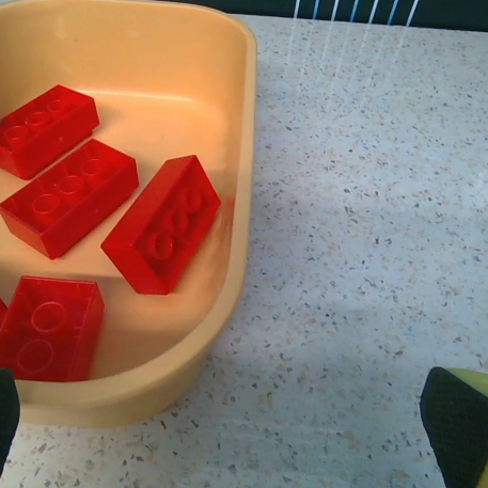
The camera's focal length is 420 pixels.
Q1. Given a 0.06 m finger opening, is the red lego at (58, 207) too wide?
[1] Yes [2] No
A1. 2

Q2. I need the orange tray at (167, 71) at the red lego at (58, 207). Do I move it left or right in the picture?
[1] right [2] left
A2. 2

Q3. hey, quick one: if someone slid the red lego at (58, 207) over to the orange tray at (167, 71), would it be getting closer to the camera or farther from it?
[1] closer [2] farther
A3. 2

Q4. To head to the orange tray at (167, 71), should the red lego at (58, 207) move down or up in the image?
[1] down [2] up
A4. 2

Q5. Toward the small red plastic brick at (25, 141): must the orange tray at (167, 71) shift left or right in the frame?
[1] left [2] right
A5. 1

